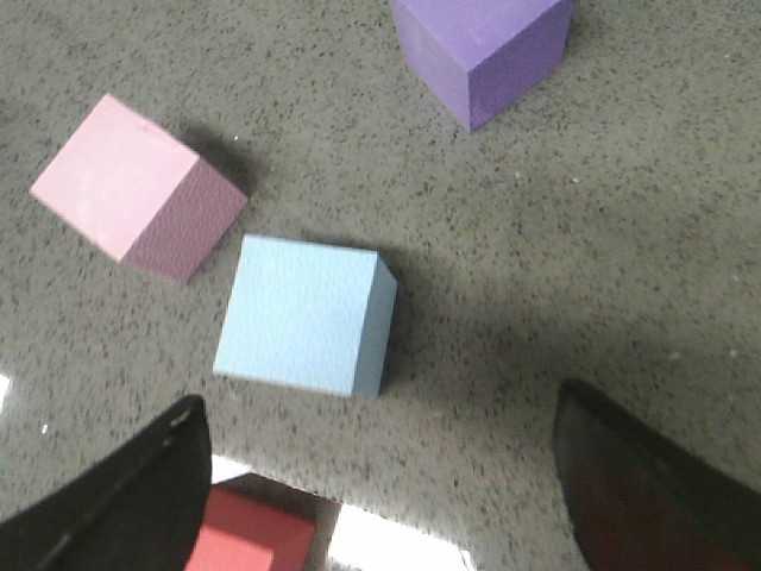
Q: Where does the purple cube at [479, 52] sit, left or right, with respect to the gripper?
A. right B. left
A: A. right
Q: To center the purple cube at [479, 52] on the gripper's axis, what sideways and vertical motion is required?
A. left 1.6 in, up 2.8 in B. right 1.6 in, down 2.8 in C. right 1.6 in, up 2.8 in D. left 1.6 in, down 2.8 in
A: C. right 1.6 in, up 2.8 in
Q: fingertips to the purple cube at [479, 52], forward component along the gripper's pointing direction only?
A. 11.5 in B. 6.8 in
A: B. 6.8 in
